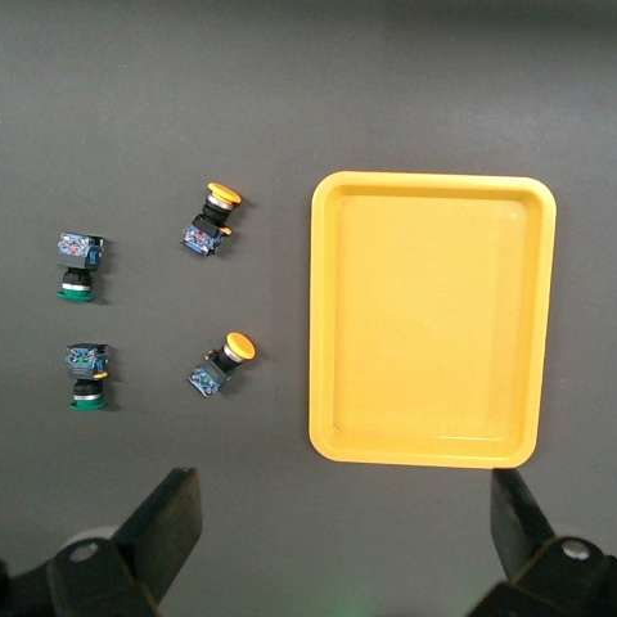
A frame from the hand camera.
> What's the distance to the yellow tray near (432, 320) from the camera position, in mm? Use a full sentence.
The z-distance from the camera to the yellow tray near (432, 320) is 584 millimetres.
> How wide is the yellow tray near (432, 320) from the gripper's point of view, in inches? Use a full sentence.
From the image, the width of the yellow tray near (432, 320) is estimated at 10.5 inches.
